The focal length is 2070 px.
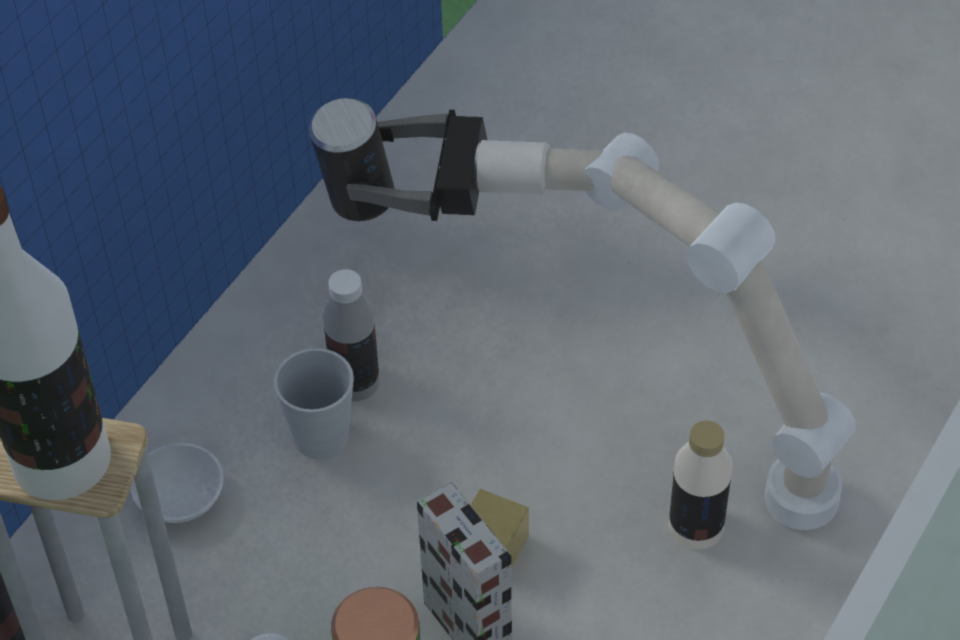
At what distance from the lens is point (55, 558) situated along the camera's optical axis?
5.822ft

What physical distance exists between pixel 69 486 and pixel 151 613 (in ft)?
1.11

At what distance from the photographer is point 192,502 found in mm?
1933

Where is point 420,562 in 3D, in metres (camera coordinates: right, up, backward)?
(-0.054, -0.222, -1.893)

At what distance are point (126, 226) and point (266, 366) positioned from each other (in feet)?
1.49

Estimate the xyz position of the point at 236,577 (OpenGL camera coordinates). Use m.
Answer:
(-0.222, -0.235, -1.886)

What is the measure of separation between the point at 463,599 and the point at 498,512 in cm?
13.5

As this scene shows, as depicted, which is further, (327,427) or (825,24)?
(825,24)

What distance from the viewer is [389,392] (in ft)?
6.61

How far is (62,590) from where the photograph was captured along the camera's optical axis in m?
1.82

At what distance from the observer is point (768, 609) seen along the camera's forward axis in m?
1.86

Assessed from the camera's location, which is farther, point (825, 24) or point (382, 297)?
point (825, 24)

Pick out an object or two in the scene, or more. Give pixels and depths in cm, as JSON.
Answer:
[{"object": "bottle", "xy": [700, 488], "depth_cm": 181.9}, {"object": "cup", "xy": [316, 390], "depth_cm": 196.8}]

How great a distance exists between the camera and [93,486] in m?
1.57

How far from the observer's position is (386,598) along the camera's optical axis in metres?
1.74

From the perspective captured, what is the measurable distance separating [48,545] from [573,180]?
1.980 ft

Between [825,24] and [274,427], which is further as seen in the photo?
[825,24]

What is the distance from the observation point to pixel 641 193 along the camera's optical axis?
188.6 cm
